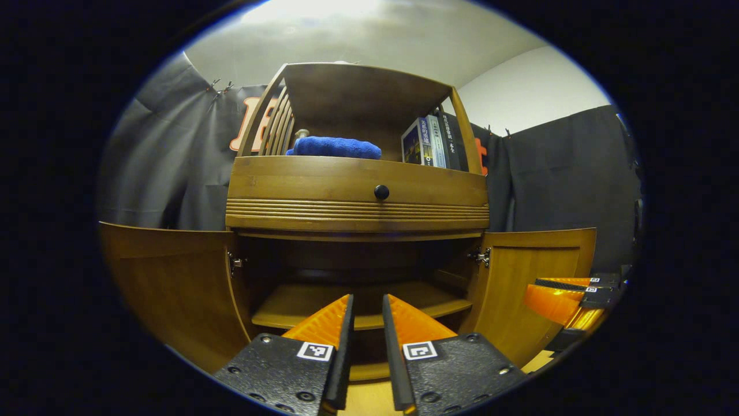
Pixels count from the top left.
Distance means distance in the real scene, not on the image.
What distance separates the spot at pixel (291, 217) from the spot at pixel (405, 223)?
approximately 7.3 in
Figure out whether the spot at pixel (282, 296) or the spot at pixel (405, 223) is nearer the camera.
the spot at pixel (405, 223)
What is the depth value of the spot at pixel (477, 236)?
approximately 13.6 in
